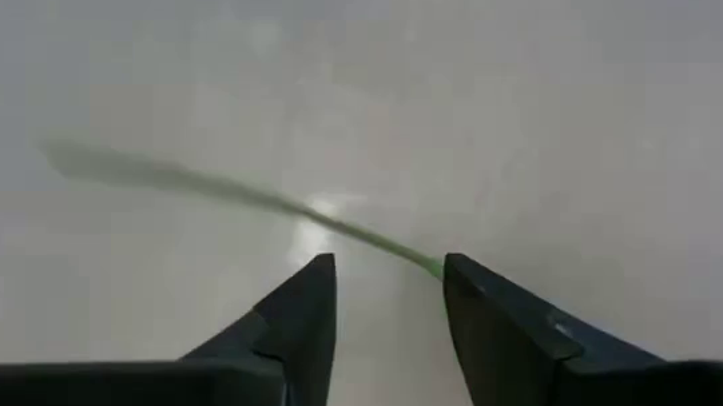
**If I'm looking through this camera, how far away is the surface at (x=634, y=339)?**
6.9 inches

**Depth reading at the surface at (x=38, y=96)?**
8.0 inches

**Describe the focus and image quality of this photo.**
The image is soft and somewhat blurry, with a bright reflection on the pale surface.

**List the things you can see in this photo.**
A long, thin green object that looks like a stem, two dark gripper fingers, and a pale, shiny surface.

**What distance is the thin green stem at pixel (x=360, y=234) from the camera at?**
7.3 inches

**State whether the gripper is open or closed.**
Open

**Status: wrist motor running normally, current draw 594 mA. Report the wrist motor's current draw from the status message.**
594 mA

